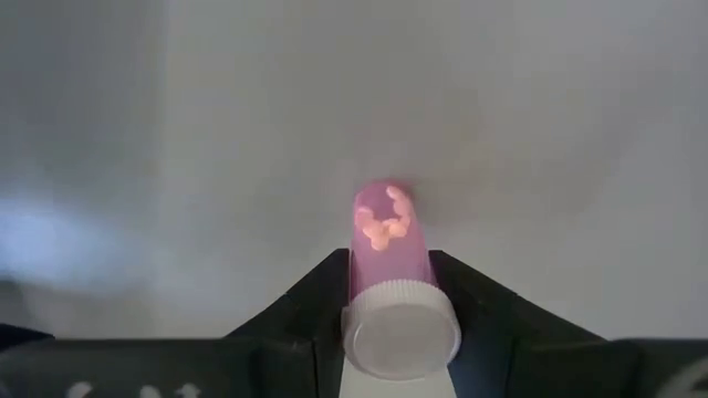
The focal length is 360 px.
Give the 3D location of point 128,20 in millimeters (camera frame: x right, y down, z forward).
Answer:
(-63, -50, 97)

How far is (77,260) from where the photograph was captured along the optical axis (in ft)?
0.531

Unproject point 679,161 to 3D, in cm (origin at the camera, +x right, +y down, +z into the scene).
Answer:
(10.3, -1.3, 11.4)

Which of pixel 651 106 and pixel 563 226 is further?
pixel 563 226

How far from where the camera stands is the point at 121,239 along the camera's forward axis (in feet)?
0.498

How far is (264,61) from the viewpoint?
0.102 metres

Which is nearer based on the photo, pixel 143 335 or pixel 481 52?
pixel 481 52

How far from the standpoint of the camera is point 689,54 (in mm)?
94

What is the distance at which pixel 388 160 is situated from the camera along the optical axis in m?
0.120

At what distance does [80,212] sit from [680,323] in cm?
26.7

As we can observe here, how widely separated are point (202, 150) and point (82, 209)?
0.064 metres

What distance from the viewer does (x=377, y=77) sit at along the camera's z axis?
10.3 cm

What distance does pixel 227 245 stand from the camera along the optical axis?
150 mm

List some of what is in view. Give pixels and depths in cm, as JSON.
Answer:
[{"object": "white cap", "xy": [401, 333], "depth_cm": 7.8}, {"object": "small pink bottle", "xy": [384, 228], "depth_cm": 10.2}]

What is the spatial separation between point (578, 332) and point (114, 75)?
0.135m

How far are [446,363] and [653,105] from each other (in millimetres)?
95

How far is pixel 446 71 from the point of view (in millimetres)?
101
